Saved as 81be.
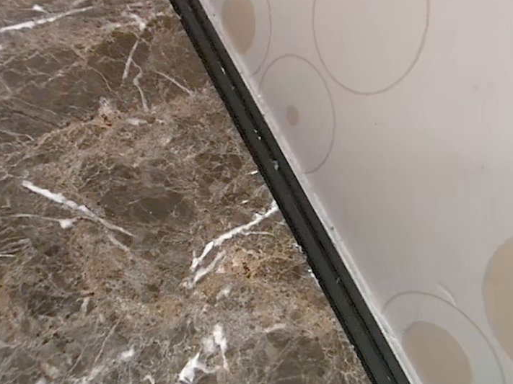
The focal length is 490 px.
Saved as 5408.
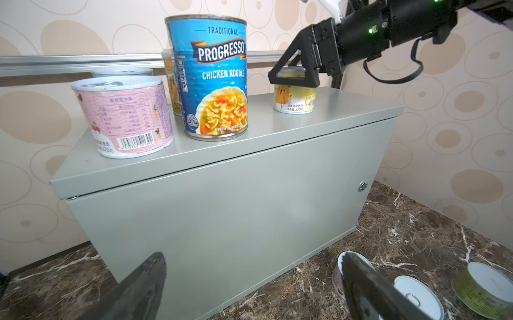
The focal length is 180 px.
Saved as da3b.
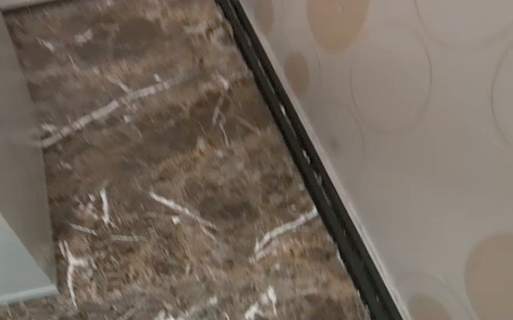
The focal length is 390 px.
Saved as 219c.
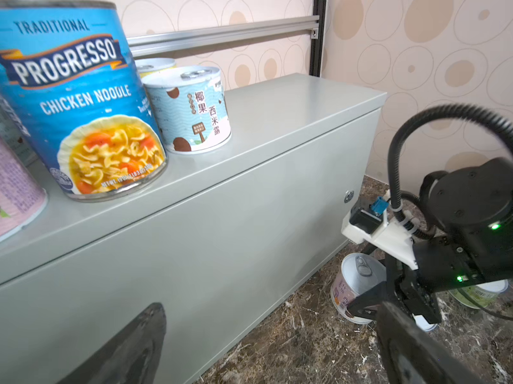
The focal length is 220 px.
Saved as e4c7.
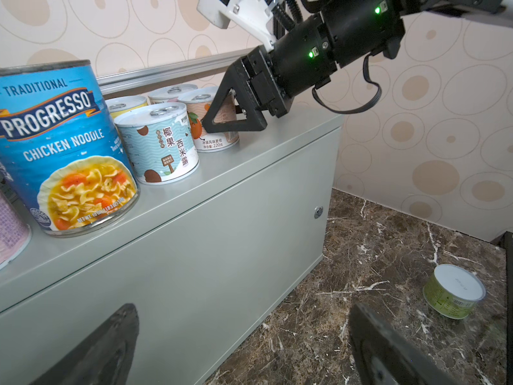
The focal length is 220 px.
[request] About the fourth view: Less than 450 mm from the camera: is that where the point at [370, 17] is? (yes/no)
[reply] No
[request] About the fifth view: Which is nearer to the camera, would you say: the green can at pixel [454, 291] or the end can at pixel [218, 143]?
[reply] end can
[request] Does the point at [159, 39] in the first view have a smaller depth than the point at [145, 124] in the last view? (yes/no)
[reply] No
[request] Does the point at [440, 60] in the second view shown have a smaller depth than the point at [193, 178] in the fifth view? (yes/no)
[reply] No
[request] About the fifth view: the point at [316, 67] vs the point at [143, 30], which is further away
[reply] point at [143, 30]
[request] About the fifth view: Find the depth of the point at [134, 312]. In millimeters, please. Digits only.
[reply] 88
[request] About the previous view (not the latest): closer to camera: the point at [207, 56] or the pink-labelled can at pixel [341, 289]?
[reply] pink-labelled can at pixel [341, 289]
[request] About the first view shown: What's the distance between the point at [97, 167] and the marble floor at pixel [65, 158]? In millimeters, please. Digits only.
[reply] 23
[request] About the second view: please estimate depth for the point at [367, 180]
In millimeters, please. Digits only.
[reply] 429
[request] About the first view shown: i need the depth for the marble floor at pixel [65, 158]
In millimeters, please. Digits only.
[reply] 336
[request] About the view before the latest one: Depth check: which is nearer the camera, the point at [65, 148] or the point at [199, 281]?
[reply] point at [65, 148]
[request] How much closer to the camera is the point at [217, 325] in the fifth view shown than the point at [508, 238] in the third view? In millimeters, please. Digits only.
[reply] 57
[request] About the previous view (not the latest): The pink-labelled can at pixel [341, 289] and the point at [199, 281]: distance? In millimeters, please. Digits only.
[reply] 216
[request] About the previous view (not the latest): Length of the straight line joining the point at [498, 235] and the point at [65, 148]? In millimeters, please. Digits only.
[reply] 333
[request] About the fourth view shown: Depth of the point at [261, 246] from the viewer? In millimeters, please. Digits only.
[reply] 313
